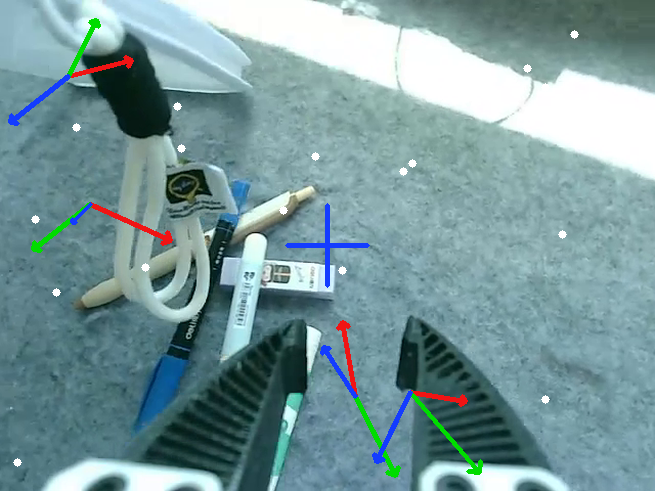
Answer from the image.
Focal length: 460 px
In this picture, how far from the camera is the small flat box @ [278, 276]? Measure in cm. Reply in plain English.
Somewhere near 24.3 centimeters.

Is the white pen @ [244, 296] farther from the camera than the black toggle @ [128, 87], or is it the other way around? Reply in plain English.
I think the white pen.

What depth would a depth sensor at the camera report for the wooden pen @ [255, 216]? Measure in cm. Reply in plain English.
Approximately 26.1 centimeters.

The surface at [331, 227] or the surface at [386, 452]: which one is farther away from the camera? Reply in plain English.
The surface at [331, 227] is farther.

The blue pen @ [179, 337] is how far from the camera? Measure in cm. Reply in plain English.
The camera is 23.1 centimeters from the blue pen @ [179, 337].

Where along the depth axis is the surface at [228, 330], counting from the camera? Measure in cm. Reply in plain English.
Close to 22.5 centimeters.

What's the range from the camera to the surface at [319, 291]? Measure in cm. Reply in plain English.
Somewhere near 24.0 centimeters.

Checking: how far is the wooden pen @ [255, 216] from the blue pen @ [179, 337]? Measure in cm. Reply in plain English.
I get 7.6 centimeters.

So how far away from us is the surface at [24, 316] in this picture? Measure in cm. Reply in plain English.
It's roughly 24.8 centimeters from the lens.

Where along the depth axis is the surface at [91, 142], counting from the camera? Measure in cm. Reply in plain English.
Close to 29.0 centimeters.

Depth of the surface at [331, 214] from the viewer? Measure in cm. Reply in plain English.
About 27.3 centimeters from the camera.

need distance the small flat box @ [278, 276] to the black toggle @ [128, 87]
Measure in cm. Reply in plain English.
I'd say 13.1 centimeters.

